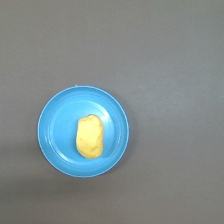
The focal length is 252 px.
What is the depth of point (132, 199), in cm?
56.7
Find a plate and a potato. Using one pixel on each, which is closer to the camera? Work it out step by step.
Plate: at (56, 140), depth ≈ 56.3 cm
Potato: at (89, 136), depth ≈ 50.7 cm
Depths: 50.7 < 56.3
Closer to the camera: potato
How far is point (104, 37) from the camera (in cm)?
54.0
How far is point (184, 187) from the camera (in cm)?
55.5
